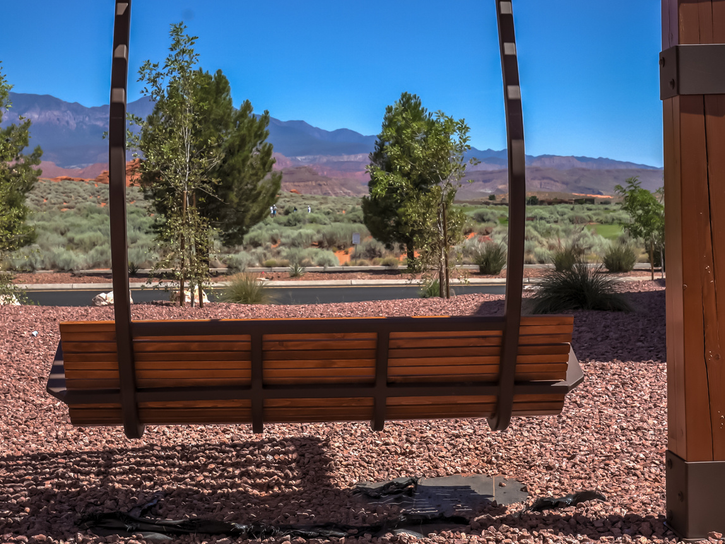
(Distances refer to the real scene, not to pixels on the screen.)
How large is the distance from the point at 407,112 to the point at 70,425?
1392 cm

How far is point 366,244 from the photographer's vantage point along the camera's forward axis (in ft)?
94.4

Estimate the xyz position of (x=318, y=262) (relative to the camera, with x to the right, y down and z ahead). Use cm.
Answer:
(-151, -33, 2621)

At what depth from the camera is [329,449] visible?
181 inches

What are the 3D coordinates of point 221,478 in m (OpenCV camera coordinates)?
(-0.73, 1.06, 4.02)

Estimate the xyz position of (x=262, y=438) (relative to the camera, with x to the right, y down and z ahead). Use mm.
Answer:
(-615, 1010, 4724)

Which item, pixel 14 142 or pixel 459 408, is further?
pixel 14 142

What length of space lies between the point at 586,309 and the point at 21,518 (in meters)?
6.95

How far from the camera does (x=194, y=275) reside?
37.4 ft

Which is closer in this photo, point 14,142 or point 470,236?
point 14,142

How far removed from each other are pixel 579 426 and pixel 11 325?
5.46 meters

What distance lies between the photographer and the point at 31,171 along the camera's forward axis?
19.6 meters

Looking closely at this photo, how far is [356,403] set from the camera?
3.21 m

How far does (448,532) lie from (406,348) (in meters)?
0.80

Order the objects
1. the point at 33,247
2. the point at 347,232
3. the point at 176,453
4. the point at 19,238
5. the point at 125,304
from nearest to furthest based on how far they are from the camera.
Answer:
1. the point at 125,304
2. the point at 176,453
3. the point at 19,238
4. the point at 33,247
5. the point at 347,232

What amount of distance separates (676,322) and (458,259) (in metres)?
16.4

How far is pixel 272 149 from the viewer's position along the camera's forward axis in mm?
21767

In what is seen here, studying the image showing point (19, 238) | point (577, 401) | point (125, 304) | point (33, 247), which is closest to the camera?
point (125, 304)

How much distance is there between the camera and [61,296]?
56.9 feet

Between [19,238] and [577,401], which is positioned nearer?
[577,401]

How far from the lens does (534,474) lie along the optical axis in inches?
164

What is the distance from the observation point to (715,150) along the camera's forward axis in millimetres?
3048

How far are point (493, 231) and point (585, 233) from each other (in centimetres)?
802
